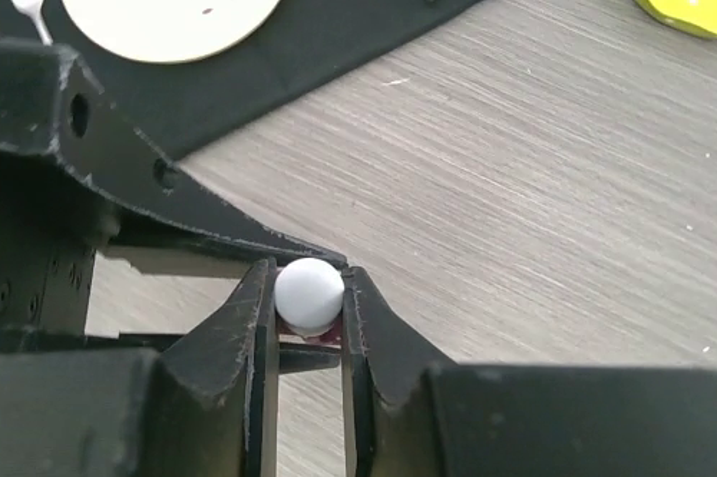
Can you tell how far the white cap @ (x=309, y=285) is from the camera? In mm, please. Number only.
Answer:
118
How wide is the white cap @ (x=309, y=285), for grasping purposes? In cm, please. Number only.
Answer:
1.4
